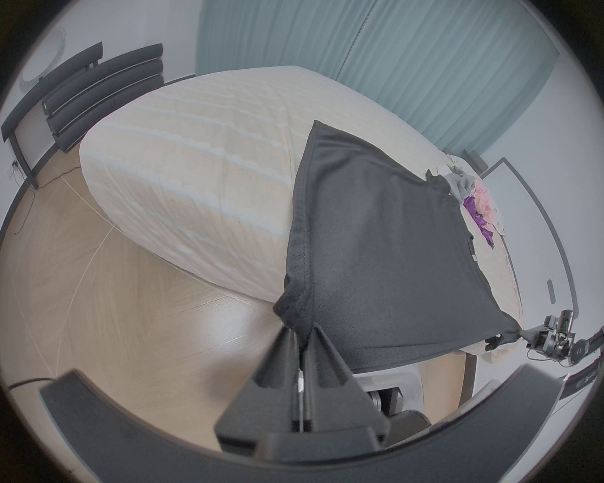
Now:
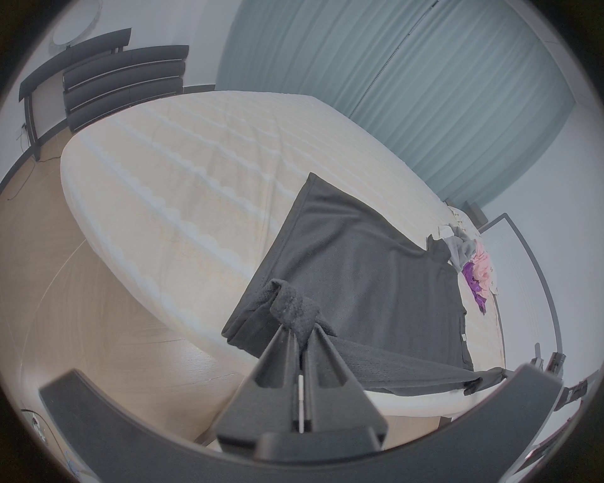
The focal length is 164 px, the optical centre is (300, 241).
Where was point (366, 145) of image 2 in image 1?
[357, 101]
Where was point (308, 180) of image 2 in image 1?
[314, 125]
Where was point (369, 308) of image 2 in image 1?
[383, 208]
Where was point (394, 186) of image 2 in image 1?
[389, 133]
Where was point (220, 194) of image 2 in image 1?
[250, 137]
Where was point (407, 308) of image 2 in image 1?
[415, 216]
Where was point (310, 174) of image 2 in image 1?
[315, 121]
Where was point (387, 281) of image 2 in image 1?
[393, 194]
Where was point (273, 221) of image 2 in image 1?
[295, 152]
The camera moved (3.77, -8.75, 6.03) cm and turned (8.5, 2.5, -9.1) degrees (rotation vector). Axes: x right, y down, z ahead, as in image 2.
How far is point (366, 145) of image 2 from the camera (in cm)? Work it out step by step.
In image 1: (357, 101)
Lens distortion: too large to triangulate
Depth by eye ~ 73.2 cm
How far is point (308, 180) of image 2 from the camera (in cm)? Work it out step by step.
In image 1: (314, 125)
Lens distortion: too large to triangulate
Depth by eye ~ 29.8 cm
